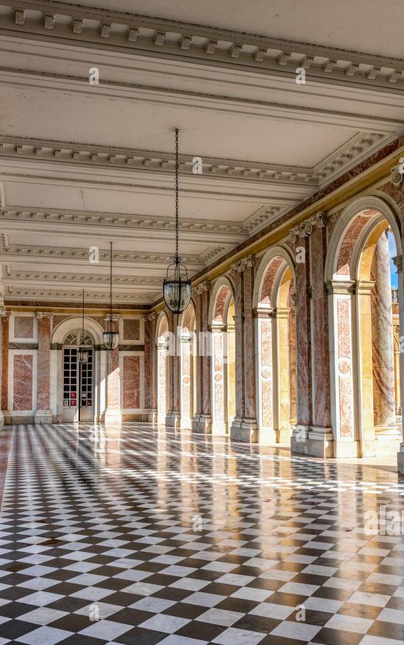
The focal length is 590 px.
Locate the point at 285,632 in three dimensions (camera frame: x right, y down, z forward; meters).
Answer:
(0.51, 1.87, 3.42)

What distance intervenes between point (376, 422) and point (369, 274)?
3401 mm

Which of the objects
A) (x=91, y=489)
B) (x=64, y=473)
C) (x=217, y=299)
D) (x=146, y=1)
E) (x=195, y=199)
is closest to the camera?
(x=146, y=1)

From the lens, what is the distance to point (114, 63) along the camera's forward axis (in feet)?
27.1

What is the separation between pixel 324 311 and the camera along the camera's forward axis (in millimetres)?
13339

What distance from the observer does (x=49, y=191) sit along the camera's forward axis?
13.8 meters

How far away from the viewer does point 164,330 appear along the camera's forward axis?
27573 mm

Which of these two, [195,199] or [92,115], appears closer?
[92,115]

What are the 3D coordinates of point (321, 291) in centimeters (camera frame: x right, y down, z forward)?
(267, -67, 1348)

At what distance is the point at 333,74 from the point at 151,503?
6.62 m

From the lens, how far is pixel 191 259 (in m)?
21.0

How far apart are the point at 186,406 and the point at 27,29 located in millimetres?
17756

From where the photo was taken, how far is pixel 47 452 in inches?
569

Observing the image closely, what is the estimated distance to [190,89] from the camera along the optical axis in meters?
9.16

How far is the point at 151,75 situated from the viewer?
8609mm

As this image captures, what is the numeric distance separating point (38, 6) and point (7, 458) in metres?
9.21

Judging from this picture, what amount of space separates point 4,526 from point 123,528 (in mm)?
1317

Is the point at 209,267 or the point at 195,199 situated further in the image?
the point at 209,267

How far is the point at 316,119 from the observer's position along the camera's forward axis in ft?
32.9

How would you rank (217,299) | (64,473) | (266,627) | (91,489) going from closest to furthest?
(266,627), (91,489), (64,473), (217,299)

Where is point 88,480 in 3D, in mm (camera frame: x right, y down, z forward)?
(-1923, 2682, 9827)

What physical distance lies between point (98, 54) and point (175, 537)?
6.11 meters

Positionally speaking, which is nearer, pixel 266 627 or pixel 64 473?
pixel 266 627
